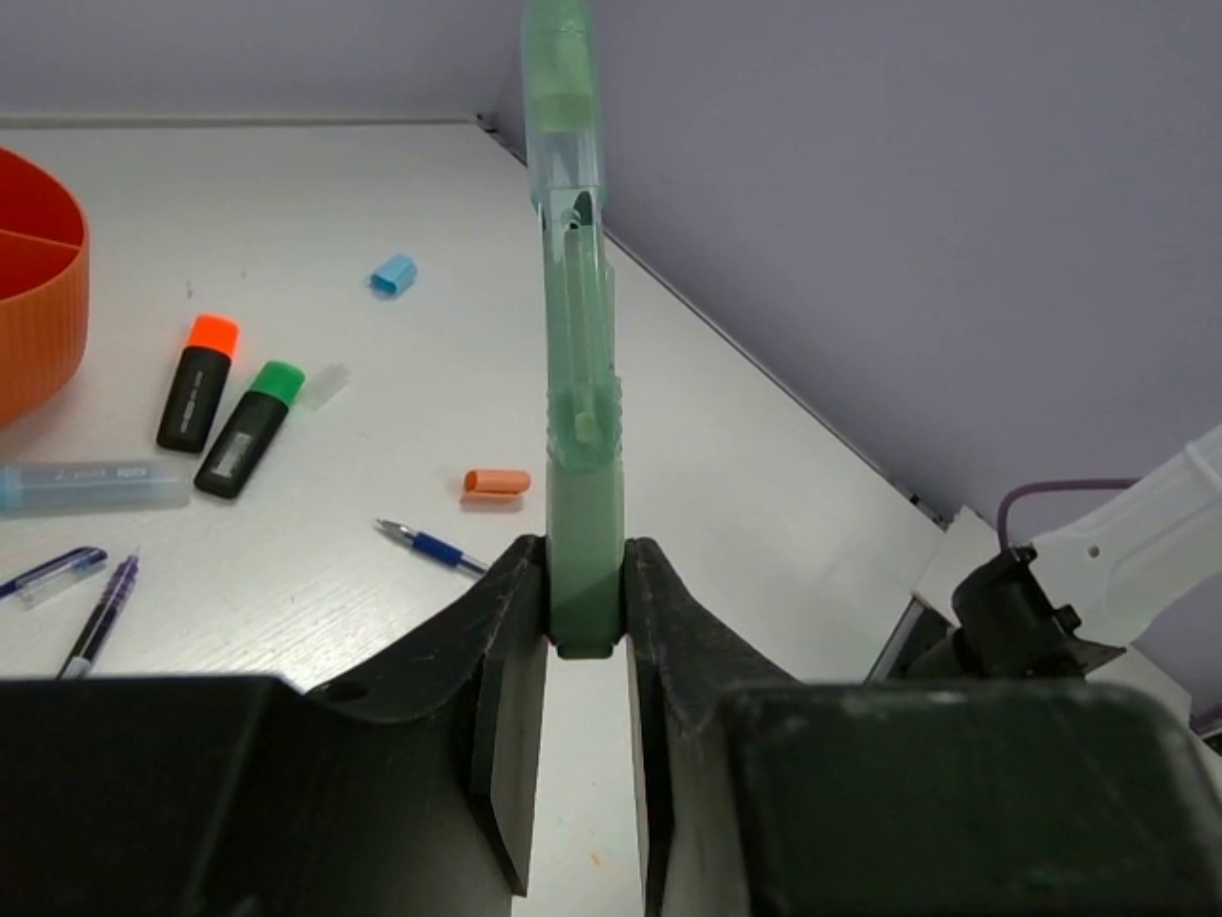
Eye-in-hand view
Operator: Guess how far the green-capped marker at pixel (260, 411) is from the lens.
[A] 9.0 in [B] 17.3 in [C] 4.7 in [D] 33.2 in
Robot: B
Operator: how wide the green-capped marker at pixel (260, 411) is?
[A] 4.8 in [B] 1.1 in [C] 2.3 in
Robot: B
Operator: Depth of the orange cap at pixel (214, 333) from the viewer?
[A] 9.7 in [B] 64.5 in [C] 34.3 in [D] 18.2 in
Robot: D
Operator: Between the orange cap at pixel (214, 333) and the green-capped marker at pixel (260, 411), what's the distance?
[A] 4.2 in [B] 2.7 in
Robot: B
